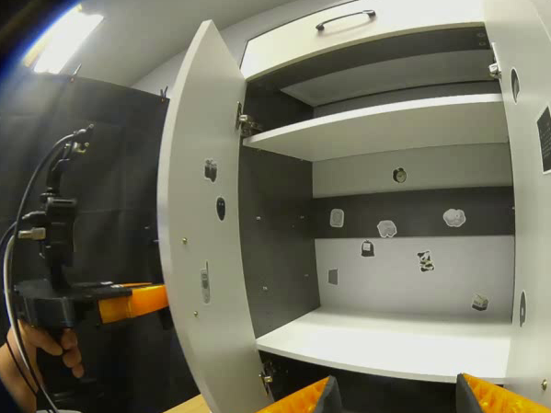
What's the camera depth reading for point <253, 189>? Reply in plain English.
=> From the viewpoint of this photo, point <253, 189> is 59.2 centimetres away.
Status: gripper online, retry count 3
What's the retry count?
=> It's 3.
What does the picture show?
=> An open white cabinet with stickers on its back panel and doors, with orange-tipped grippers in view and a hand holding a device at the left.
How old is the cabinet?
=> I can't tell its age from the photo.
I want to know how far the shoe cabinet at <391, 126> is from the camera. Reply in plain English.
=> From the lens, the shoe cabinet at <391, 126> is about 43.6 centimetres away.
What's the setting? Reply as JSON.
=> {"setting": "indoors, in front of an open white cabinet with a black curtain-like backdrop to the left"}
From the viewpoint of this shot, is point <332, 237> under 90 centimetres away?
=> yes
Give me the depth of point <404, 40>. Reply in plain English.
=> In this image, the depth of point <404, 40> is roughly 39.6 centimetres.
